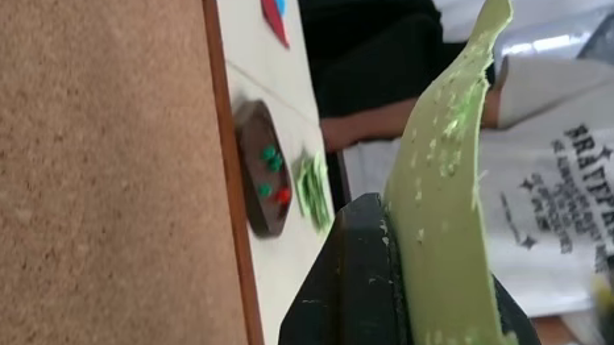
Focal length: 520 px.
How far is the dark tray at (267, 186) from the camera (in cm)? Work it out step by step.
Actual size ≈ 10.2 cm
Opposite edges: (255, 100), (274, 236)
Size in pixels = √((274 - 255)² + (236 - 100)²) = 137 px
Distance = focal length × actual size / size in pixels = 520 × 10.2 / 137 = 38.7 cm
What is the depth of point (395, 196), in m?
0.080
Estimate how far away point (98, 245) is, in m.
0.178
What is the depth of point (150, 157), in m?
0.223
